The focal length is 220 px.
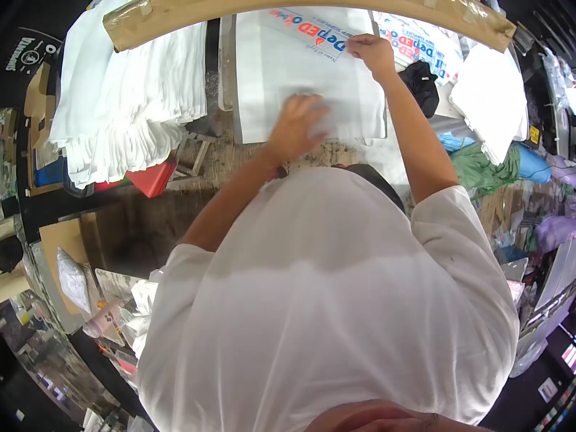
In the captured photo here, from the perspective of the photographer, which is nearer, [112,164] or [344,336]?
[344,336]

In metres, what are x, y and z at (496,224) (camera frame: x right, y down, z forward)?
(1.856, 0.093, 1.323)

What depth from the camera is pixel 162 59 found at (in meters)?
0.380

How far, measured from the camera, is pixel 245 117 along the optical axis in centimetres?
48.4

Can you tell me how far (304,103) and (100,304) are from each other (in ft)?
3.886

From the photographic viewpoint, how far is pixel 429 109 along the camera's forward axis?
1.719ft

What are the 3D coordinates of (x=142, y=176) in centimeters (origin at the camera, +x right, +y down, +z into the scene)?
(-65.7, -17.4, 84.2)

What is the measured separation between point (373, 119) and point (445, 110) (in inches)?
12.92

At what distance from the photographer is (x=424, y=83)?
0.492 m

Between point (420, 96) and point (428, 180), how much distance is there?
40.6 centimetres

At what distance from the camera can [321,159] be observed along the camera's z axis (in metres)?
1.301

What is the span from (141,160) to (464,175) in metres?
1.810

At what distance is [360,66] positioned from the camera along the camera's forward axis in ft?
1.393

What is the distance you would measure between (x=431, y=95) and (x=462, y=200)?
0.475 meters

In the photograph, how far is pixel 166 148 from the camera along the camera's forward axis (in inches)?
22.59

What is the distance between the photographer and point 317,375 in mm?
138

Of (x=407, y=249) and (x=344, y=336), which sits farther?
(x=407, y=249)

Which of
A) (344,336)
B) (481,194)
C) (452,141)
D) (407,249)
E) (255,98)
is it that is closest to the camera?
(344,336)

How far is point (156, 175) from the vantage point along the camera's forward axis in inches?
32.37

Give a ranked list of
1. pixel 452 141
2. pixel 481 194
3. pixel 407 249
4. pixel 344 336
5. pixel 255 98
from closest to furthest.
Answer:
1. pixel 344 336
2. pixel 407 249
3. pixel 255 98
4. pixel 452 141
5. pixel 481 194

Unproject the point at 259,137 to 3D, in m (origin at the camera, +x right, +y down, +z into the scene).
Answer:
(-0.068, -0.185, 0.502)

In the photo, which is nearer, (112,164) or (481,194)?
(112,164)

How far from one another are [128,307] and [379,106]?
109.7 centimetres
